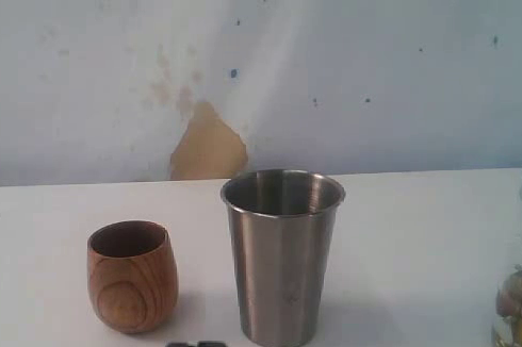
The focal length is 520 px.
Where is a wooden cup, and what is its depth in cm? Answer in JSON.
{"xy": [130, 258], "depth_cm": 39.2}
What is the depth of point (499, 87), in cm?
67.7
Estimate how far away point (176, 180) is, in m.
0.739
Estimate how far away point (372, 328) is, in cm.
43.2
